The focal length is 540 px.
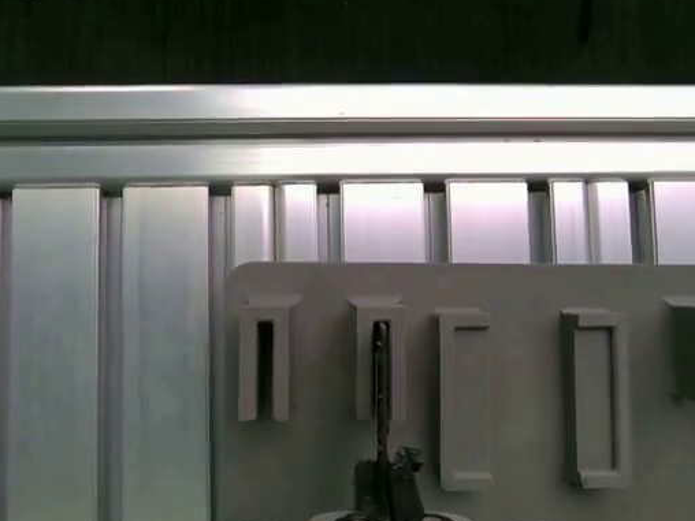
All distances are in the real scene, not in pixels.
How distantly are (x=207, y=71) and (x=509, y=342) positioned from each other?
3.129 feet

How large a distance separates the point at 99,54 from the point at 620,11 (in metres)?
1.013

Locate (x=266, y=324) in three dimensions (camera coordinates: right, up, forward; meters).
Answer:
(-0.026, -0.020, 0.173)

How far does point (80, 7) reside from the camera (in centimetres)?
100.2

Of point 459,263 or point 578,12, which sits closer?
point 459,263

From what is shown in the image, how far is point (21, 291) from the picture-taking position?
190 millimetres

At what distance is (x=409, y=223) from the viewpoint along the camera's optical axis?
7.84 inches

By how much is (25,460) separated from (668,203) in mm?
252

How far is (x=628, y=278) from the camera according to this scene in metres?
0.196

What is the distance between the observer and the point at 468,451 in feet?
0.592

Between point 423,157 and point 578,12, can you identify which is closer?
point 423,157

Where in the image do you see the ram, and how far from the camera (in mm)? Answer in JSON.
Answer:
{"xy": [378, 375], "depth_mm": 168}

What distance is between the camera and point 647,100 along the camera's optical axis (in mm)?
206

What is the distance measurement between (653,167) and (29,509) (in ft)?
0.849

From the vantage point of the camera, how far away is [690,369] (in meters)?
0.186

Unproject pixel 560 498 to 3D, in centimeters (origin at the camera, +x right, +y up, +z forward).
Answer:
(7.5, -8.4, 19.1)

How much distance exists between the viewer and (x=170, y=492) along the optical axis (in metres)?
0.189
